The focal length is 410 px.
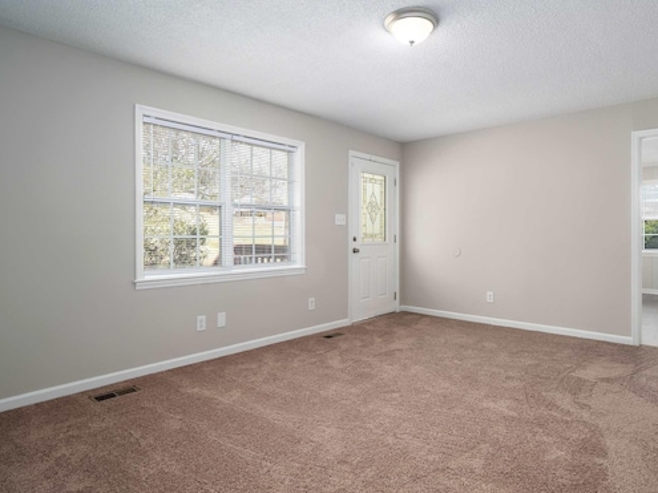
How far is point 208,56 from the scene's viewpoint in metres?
3.29

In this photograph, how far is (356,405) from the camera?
2.83 metres

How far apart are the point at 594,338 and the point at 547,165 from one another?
2024 mm

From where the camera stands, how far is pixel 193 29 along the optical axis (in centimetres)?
287

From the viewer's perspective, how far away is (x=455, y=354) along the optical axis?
393 cm

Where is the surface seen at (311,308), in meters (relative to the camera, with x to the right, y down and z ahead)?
(-0.19, 0.73, 4.87)

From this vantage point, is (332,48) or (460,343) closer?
(332,48)

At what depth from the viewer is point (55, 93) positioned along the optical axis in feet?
10.3

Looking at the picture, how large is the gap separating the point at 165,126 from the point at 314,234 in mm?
1921

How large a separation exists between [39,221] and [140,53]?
143cm

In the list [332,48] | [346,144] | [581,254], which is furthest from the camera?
[346,144]

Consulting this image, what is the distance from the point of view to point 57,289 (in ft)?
10.3

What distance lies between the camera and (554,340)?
431cm

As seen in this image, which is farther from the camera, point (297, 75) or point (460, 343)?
point (460, 343)

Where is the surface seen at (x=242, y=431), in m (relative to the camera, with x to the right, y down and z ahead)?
(-0.50, 1.09, 2.52)

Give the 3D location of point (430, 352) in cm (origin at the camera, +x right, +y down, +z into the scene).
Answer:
(100, 104, 399)

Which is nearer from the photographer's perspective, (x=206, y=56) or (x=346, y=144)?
(x=206, y=56)

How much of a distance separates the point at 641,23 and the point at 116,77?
3793mm

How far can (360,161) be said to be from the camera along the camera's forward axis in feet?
17.9

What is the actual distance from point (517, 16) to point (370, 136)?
10.4ft

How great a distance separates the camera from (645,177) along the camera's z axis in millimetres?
7525

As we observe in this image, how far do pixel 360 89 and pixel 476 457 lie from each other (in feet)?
10.5

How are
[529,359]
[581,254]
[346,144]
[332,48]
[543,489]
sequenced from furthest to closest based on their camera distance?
[346,144] → [581,254] → [529,359] → [332,48] → [543,489]
